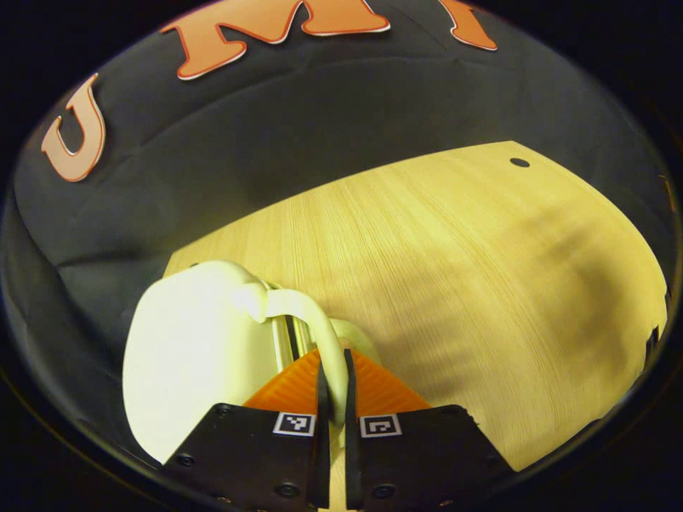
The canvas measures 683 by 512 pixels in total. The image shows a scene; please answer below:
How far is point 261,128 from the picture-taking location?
1.173 ft

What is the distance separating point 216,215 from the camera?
1.593 feet

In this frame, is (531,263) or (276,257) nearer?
(531,263)

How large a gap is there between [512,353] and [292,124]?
54.5 cm

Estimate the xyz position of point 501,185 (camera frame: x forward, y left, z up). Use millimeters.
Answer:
(356, -322, 163)

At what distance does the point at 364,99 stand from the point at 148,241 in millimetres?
666

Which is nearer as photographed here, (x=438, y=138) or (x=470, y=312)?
(x=470, y=312)

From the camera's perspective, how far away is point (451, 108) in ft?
1.23

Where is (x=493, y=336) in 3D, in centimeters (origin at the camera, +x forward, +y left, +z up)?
(20.5, -17.6, -10.3)

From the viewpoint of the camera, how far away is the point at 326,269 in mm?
338

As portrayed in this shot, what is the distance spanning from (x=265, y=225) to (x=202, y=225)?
0.19 m

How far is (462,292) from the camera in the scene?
0.833 ft

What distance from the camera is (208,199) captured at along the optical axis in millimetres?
448

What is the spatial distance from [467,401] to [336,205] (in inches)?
16.49

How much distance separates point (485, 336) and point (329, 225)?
1.031 ft

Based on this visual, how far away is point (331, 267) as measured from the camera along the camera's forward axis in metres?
0.34

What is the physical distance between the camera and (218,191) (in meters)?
0.44

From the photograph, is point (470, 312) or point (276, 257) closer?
point (470, 312)

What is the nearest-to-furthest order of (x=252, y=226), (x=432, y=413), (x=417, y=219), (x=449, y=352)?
(x=432, y=413) < (x=449, y=352) < (x=417, y=219) < (x=252, y=226)

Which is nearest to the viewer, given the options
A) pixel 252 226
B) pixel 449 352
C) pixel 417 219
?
pixel 449 352

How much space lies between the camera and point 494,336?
0.20 meters

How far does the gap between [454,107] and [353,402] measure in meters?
0.60

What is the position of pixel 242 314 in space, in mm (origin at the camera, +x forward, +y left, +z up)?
(149, 72, -48)
